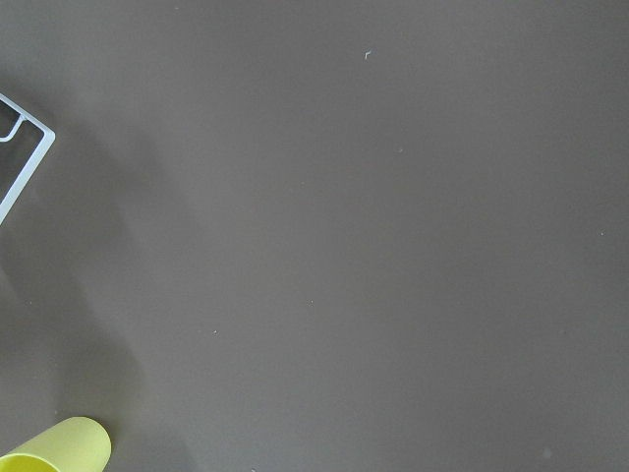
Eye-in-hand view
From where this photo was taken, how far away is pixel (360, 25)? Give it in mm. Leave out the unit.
374
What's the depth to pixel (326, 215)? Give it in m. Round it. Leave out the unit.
0.39
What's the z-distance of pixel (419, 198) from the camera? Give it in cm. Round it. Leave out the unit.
39
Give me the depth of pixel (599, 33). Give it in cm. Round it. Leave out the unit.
37
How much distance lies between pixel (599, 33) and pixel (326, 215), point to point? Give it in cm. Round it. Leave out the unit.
27
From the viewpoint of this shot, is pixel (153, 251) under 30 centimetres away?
No
